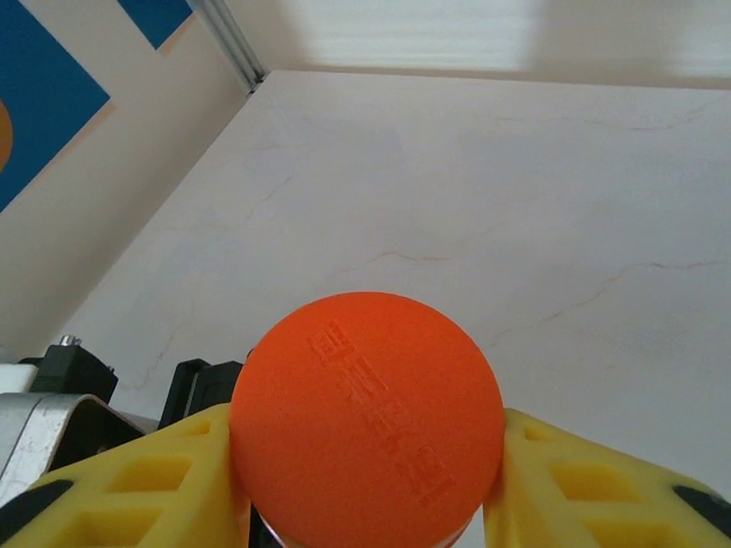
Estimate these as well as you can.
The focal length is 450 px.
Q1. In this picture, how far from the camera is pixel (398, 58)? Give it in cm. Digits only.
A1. 66.8

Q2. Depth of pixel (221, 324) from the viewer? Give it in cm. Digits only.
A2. 53.0

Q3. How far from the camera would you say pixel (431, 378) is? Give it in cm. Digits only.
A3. 8.3

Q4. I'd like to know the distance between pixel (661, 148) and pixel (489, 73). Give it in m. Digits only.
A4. 0.253

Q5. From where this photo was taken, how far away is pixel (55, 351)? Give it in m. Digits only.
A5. 0.121

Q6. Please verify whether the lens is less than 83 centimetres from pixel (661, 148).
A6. Yes

